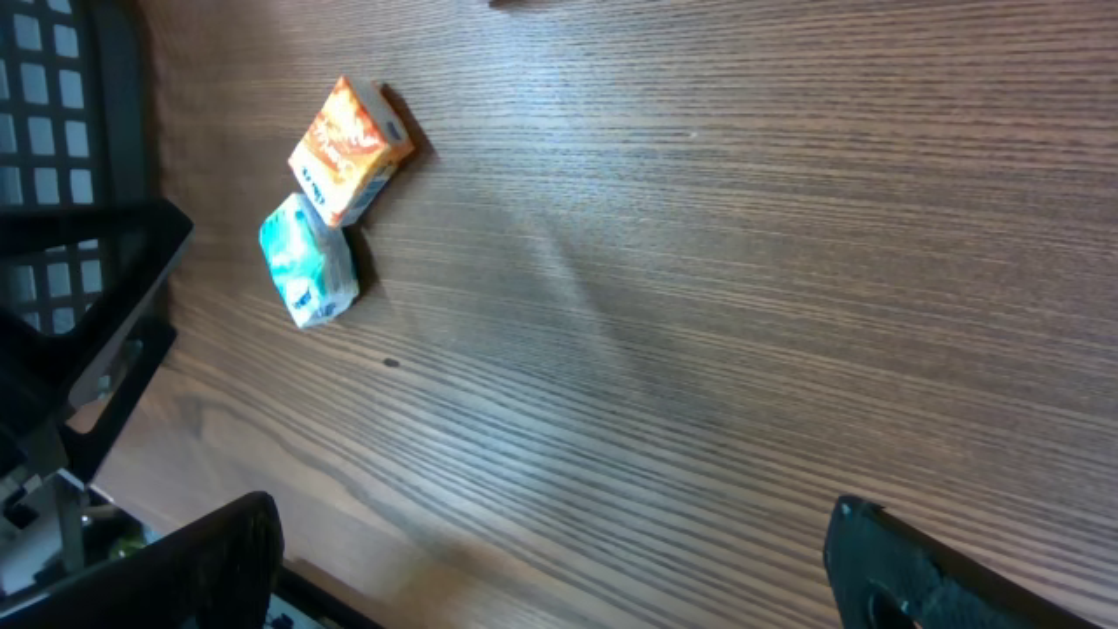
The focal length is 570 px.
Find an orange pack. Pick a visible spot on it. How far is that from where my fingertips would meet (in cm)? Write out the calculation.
Where the fingertips would meet: at (552, 521), depth ≈ 9.5 cm
Orange pack: at (355, 145), depth ≈ 30.9 cm
Forward = object depth - fingertip depth = 30.9 - 9.5 = 21.4 cm
Right of the fingertips ≈ -10.8 cm
Down from the fingertips ≈ -12.7 cm
Straight-line distance = √(forward² + right² + down²) = √(21.4² + (-10.8)² + (-12.7)²) = 27.1 cm
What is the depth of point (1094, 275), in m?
0.187
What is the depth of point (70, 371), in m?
0.158
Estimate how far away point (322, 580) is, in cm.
45.0
